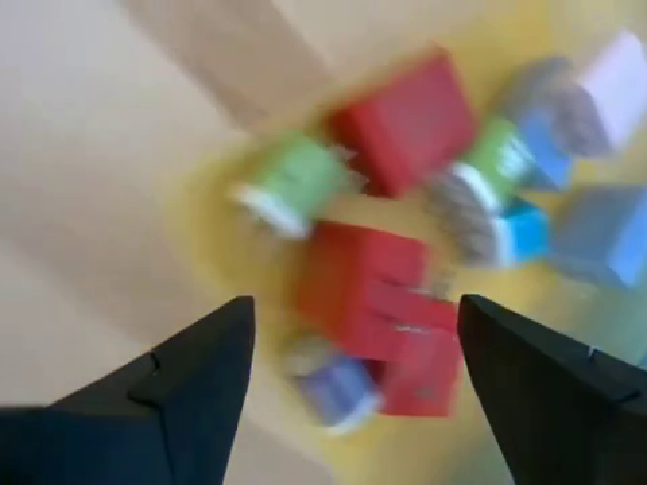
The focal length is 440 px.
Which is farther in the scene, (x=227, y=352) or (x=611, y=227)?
(x=611, y=227)

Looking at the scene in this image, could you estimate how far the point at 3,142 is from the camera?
147 millimetres

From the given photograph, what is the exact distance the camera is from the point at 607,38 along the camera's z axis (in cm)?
19.9

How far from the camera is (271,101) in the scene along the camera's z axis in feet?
0.61

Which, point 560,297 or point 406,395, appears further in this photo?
point 560,297

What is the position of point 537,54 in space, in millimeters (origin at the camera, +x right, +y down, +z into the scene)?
(122, -107, 248)

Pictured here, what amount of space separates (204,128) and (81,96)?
44mm

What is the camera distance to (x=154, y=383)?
0.06 m

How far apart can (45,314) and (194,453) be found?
121 millimetres

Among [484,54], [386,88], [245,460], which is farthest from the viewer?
[484,54]

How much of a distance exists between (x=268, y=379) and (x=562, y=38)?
9.93 inches

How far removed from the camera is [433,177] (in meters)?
0.21

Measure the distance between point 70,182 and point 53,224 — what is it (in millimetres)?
16

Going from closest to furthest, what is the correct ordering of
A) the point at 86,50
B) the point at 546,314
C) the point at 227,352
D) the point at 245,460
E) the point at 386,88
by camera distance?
the point at 227,352 → the point at 86,50 → the point at 386,88 → the point at 245,460 → the point at 546,314

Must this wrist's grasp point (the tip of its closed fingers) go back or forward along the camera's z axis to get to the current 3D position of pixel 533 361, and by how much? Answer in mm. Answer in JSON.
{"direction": "back", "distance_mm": 34}

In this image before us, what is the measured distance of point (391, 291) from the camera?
161 millimetres

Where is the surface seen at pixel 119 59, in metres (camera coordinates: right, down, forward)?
(-0.074, -0.067, 0.159)

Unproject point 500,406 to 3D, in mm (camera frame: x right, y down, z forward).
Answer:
(35, 33, 87)

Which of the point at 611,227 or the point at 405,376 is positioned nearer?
the point at 405,376

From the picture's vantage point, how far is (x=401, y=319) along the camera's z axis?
16.6cm

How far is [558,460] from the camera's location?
0.07 metres

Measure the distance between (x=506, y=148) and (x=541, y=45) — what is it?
9.4 centimetres

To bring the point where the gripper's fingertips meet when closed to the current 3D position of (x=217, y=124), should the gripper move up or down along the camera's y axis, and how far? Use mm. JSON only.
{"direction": "up", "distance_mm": 66}

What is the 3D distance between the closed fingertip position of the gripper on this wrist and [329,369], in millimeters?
83

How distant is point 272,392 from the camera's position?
0.666 ft

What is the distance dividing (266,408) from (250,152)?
0.382ft

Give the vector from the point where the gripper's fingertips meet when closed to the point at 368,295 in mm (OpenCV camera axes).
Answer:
(6, 0, 48)
